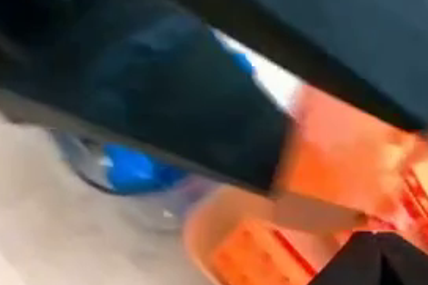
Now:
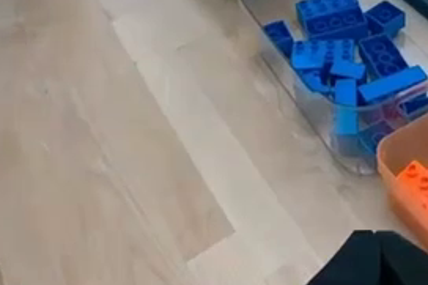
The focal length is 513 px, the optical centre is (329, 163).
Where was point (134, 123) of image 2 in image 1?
out of view
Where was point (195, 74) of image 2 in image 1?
out of view
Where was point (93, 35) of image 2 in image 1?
out of view
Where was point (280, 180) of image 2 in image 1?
[32, 254]
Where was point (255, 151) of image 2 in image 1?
out of view
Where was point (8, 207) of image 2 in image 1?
out of view
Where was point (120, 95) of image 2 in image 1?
out of view
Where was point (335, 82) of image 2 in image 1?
hidden
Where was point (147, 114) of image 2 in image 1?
out of view
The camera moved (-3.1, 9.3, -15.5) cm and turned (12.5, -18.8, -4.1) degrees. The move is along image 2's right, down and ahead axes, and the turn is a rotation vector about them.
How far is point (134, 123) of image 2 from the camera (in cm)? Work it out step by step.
Same point in image 1: out of view, so can't triangulate
Depth ≈ 51.9 cm
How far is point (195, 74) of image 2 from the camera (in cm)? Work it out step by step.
Same point in image 1: out of view, so can't triangulate
Depth ≈ 55.0 cm
